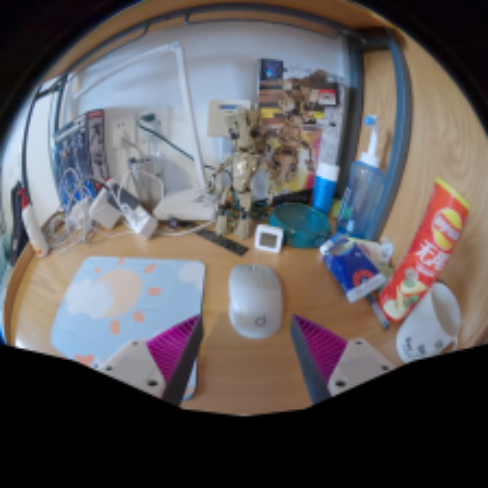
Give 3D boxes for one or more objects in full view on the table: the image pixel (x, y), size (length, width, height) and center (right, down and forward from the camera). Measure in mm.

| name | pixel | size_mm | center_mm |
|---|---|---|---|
| white computer mouse | [255, 306] | [96, 63, 34] | [14, 67, 227] |

